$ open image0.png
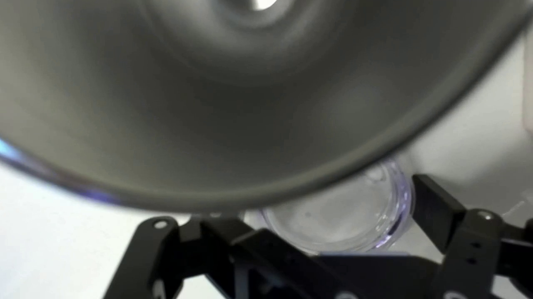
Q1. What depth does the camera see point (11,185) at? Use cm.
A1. Approx. 17.0 cm

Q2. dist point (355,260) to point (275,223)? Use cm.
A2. Approx. 8.1 cm

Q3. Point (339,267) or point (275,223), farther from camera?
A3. Point (275,223)

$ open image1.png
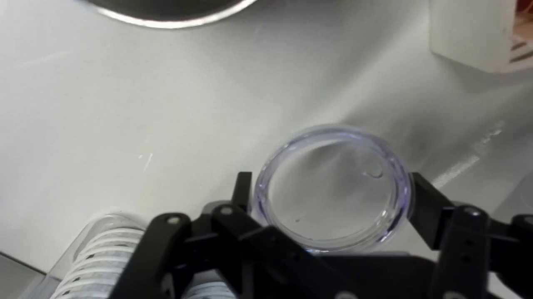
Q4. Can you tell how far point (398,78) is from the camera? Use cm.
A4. Approx. 19.6 cm

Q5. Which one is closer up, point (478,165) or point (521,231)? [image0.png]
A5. Point (521,231)

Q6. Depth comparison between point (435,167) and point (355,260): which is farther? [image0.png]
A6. Point (435,167)

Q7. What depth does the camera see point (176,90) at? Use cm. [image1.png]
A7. Approx. 19.5 cm

